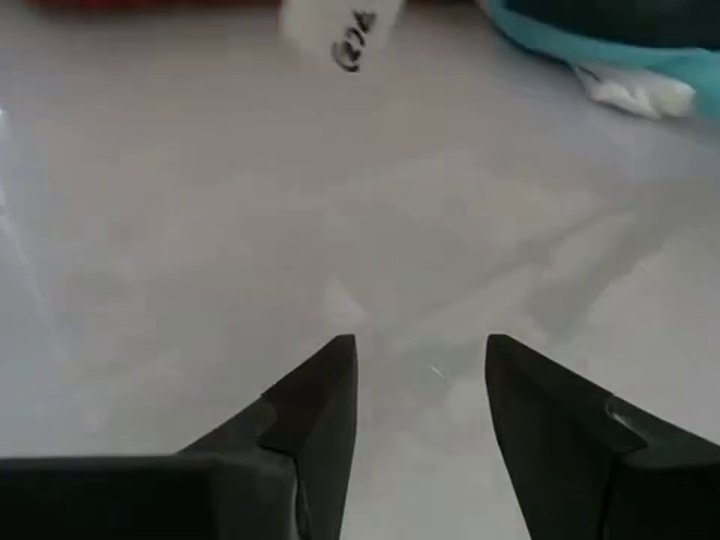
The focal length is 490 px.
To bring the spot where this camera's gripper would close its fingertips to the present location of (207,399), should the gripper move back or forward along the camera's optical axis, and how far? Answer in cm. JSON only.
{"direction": "forward", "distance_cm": 10.2}

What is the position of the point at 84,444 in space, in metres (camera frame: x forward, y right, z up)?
(0.188, -0.106, -0.067)

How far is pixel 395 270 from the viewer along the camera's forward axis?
0.920 feet

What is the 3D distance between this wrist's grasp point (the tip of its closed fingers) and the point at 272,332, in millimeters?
142

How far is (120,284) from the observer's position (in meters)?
0.24

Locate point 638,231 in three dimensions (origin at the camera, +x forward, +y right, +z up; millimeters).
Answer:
(348, 204, 28)

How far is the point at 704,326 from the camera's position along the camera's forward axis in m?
0.30

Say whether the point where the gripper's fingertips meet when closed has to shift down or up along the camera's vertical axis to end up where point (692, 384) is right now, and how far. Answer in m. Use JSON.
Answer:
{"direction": "down", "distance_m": 0.046}

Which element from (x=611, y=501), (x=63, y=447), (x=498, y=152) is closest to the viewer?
(x=611, y=501)

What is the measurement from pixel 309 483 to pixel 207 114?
0.31m

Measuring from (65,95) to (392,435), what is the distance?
28.9cm

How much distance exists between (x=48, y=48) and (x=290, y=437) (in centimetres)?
38.4

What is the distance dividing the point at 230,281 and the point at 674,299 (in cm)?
28.1

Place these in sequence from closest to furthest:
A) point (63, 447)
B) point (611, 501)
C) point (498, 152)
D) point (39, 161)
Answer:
point (611, 501) → point (63, 447) → point (39, 161) → point (498, 152)

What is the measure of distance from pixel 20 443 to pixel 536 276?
27.2 centimetres

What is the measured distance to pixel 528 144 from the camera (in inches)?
15.45

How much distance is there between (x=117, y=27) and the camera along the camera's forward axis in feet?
1.22

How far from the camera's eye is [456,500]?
0.668ft

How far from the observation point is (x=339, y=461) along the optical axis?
0.08m

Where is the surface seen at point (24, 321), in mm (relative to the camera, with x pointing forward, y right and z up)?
(215, -146, -23)

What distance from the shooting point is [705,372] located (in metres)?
0.28

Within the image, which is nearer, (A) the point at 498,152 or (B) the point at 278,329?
(B) the point at 278,329

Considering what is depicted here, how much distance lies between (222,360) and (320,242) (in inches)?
3.57

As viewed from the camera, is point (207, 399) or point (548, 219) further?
point (548, 219)

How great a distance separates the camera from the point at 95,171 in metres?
0.28

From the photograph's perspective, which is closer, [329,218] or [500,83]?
[329,218]

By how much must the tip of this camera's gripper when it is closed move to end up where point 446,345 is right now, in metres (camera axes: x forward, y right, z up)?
(0.147, 0.032, -0.020)
